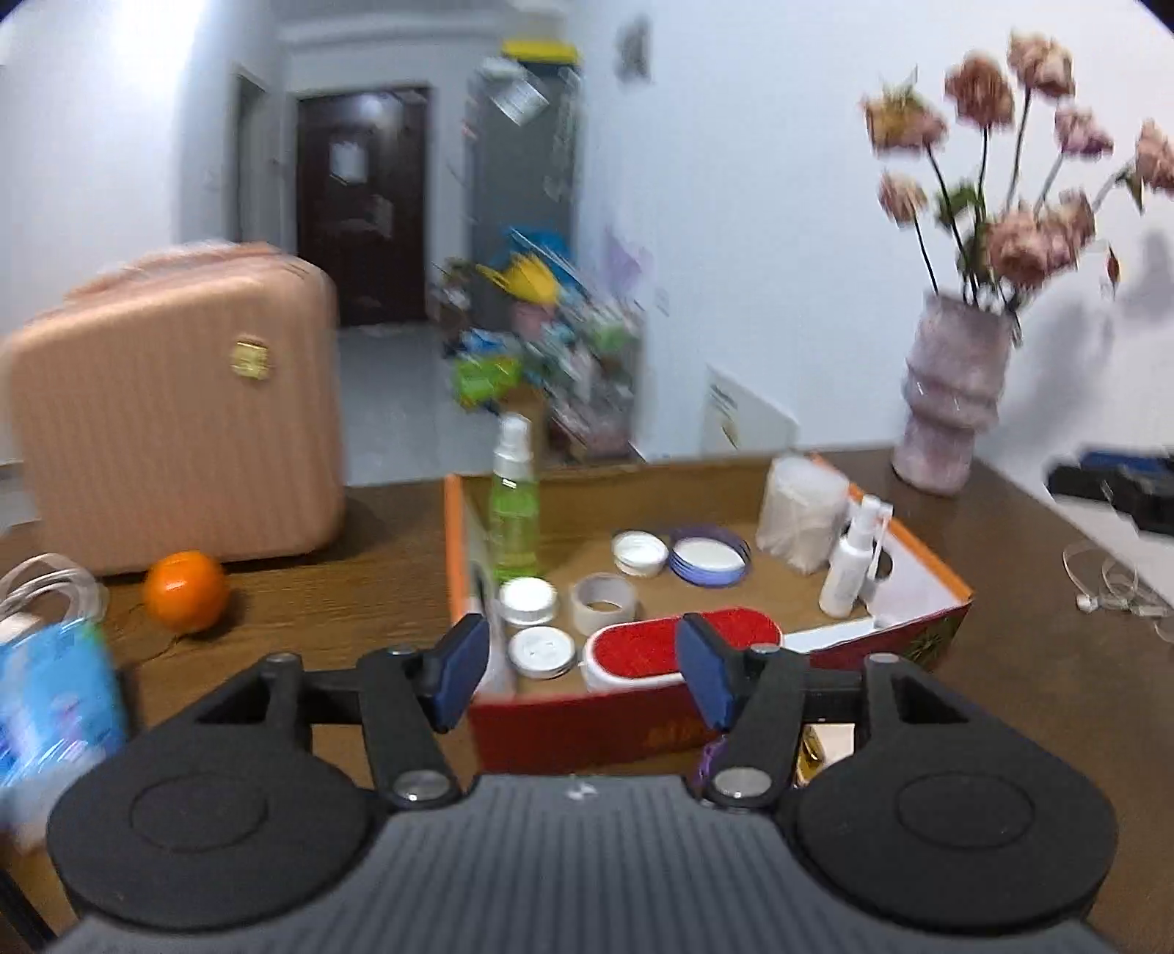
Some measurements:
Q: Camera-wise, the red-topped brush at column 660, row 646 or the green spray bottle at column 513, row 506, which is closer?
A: The closer one is the red-topped brush.
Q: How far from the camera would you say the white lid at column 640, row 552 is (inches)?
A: Roughly 17.0 inches from the viewpoint.
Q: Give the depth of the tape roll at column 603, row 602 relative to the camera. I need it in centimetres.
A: Estimated at 38.6 centimetres.
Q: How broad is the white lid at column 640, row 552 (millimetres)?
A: Probably around 45 millimetres.
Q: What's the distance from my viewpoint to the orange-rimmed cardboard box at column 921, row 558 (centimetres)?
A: The depth is 34.8 centimetres.
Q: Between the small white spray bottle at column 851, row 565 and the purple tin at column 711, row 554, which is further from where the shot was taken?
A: The purple tin sits farther back.
